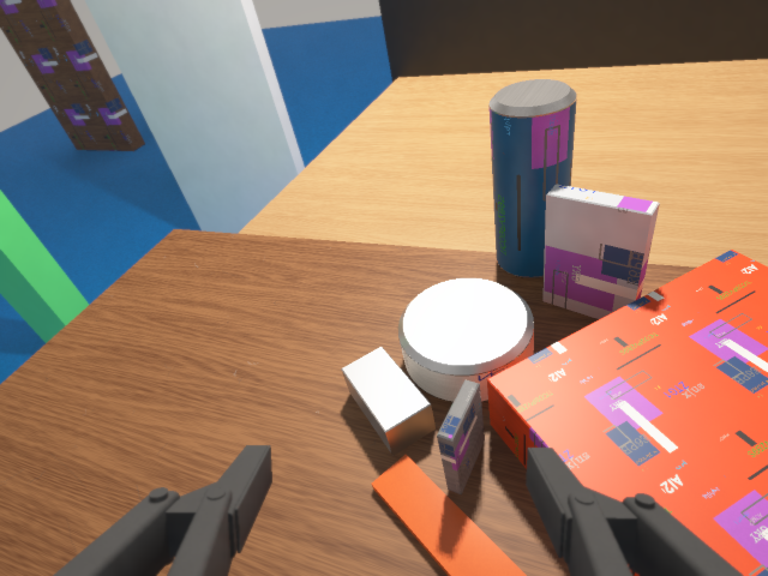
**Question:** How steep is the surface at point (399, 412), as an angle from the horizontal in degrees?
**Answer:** 0

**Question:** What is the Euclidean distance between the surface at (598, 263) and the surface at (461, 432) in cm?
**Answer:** 14.6

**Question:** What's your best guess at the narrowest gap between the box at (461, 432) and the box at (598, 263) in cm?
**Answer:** 12.0

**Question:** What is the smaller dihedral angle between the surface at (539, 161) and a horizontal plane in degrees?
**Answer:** 90

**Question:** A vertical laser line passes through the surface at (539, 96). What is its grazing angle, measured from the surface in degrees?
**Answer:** 90

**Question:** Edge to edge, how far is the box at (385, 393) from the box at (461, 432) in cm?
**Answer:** 2.1

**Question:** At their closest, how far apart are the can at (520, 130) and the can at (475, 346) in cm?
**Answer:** 4.1

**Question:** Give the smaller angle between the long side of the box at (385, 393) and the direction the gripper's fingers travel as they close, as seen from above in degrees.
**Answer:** 59

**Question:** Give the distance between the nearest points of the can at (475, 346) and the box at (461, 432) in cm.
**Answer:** 2.0

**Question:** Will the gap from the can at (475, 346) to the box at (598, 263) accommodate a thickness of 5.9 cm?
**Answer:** no

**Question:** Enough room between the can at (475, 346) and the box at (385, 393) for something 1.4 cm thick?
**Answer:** no

